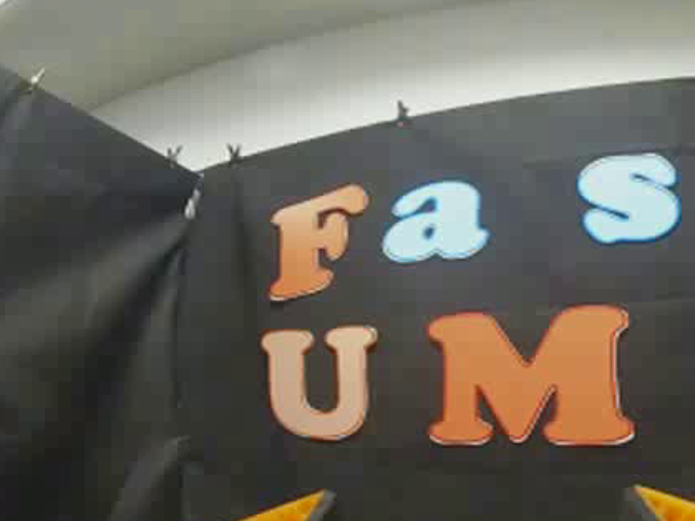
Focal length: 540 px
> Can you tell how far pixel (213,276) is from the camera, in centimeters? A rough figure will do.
142 centimeters
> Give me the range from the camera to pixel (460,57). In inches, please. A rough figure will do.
78 inches
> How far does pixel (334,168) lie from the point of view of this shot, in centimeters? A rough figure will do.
135 centimeters
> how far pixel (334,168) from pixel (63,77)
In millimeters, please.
2261 millimeters
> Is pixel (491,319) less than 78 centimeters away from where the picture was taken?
No
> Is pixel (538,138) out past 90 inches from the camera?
No
